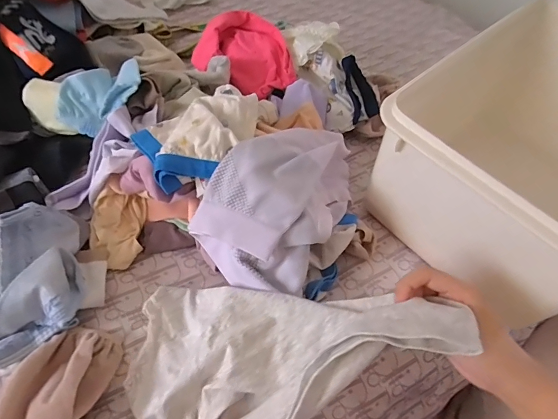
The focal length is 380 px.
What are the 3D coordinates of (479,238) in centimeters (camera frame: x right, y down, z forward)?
(20.0, 2.9, 37.8)

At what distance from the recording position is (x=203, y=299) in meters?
0.425

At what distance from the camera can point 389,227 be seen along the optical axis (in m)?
0.500

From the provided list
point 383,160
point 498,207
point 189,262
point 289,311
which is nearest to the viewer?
point 498,207

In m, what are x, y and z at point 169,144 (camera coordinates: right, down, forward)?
(-0.121, -0.071, 0.417)

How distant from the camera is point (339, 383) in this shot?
0.310m

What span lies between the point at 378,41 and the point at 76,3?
54.3 centimetres

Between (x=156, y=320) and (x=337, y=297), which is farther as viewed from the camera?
(x=337, y=297)

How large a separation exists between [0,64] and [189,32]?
357 mm

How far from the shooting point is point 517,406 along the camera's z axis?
325 millimetres

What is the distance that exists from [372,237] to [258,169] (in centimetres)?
17.2

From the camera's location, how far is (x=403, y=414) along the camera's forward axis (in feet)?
1.442

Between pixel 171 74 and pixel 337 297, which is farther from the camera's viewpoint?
pixel 171 74

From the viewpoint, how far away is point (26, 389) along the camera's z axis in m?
0.353

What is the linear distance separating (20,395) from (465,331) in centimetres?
39.5

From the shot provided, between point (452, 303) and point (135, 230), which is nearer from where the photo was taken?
point (452, 303)

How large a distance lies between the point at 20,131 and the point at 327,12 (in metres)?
0.663

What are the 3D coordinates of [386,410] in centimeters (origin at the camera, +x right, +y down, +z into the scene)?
(12.0, 22.4, 42.1)

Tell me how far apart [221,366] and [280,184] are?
0.187 meters

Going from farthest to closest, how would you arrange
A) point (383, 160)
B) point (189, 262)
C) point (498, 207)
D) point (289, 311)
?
point (189, 262) > point (383, 160) > point (289, 311) > point (498, 207)

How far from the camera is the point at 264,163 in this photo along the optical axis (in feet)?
1.349

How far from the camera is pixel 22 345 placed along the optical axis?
0.385m

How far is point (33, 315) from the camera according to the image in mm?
383
